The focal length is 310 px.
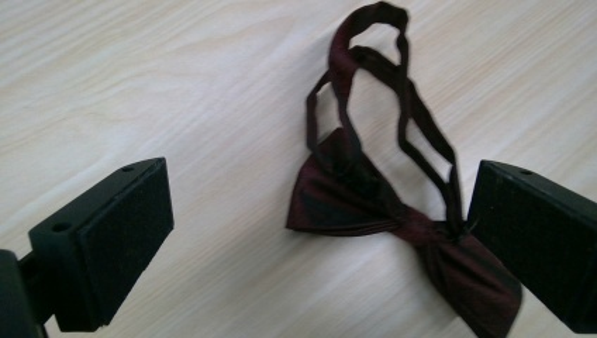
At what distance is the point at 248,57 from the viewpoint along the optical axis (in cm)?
17.1

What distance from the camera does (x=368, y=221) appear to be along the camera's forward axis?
0.143 m

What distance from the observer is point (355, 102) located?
17.2cm

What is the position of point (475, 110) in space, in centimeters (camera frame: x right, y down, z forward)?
(10.4, -3.5, 17.9)

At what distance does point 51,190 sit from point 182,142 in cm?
6.7

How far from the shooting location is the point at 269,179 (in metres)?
0.160

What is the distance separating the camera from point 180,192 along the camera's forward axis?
0.508 feet

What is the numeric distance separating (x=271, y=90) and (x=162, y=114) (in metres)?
0.059

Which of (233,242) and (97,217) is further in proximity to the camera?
(233,242)

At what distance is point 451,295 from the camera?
0.489 ft

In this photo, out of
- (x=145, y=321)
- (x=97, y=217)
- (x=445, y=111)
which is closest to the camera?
(x=97, y=217)

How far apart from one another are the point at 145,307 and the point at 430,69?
7.83 inches

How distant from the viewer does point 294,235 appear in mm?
157

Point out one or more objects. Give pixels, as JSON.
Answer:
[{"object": "bow tie", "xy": [366, 204]}]

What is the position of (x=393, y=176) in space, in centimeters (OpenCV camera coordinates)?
(5.2, 0.4, 16.7)

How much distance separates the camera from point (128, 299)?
14.4cm

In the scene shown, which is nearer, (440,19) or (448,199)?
(448,199)
